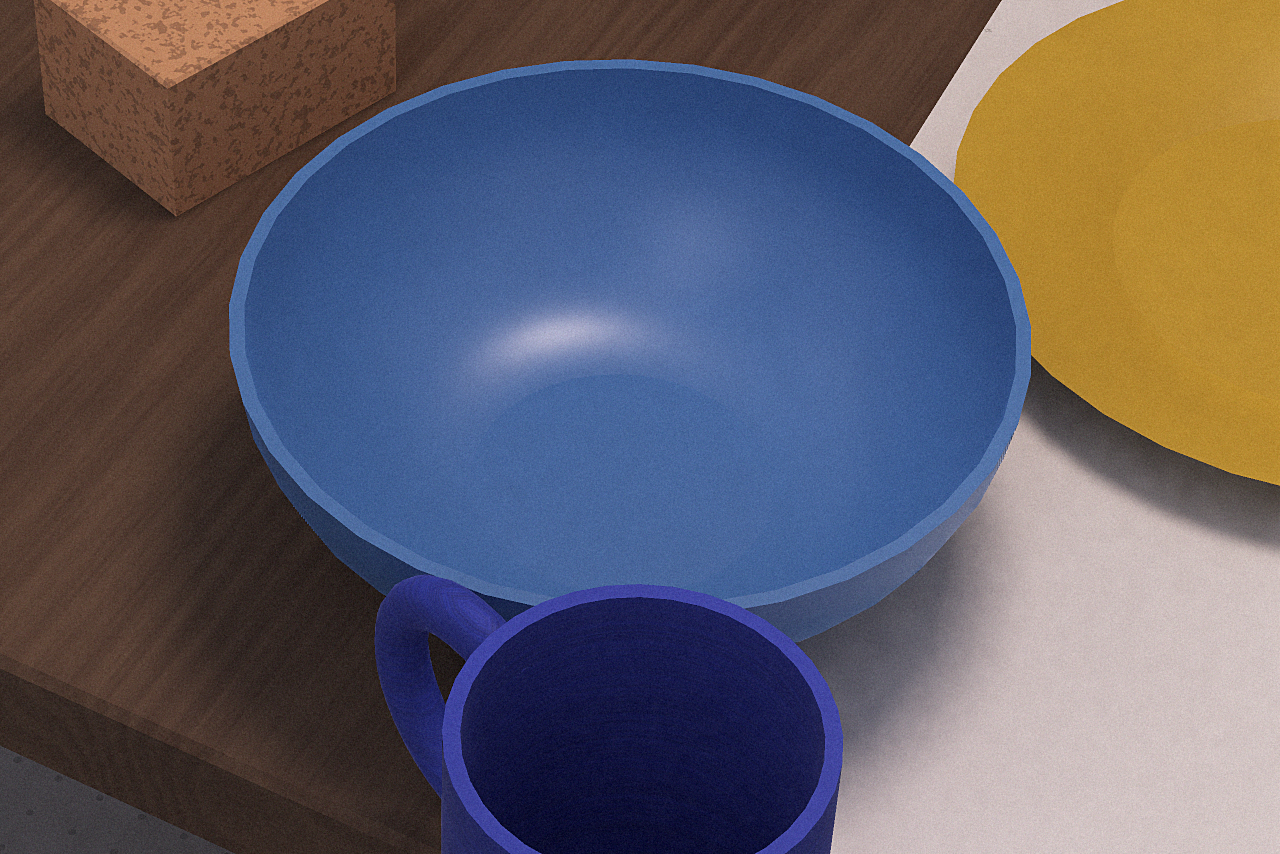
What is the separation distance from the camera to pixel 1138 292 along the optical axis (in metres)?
0.764

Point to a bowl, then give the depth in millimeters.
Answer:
(630, 343), 744 millimeters

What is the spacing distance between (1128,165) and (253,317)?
21.9 centimetres

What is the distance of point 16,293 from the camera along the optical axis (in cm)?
75.4

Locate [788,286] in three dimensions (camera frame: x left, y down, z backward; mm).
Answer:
(-32, -30, -742)

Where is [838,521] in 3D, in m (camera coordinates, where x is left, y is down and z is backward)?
(-0.041, 0.019, -0.707)

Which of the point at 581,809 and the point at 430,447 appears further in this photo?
the point at 430,447

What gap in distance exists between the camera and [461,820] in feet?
1.857

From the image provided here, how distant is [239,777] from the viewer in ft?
2.187

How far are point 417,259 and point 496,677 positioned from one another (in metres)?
0.166

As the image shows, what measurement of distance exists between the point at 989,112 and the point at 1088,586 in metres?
0.131

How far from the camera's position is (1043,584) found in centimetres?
70.7

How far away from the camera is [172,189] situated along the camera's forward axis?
768mm

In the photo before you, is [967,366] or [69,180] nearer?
[967,366]

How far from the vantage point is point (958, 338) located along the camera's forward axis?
0.712 meters

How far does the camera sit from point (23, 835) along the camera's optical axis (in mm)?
1424

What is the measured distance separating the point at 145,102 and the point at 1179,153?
0.236 m

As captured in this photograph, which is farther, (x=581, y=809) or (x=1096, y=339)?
(x=1096, y=339)
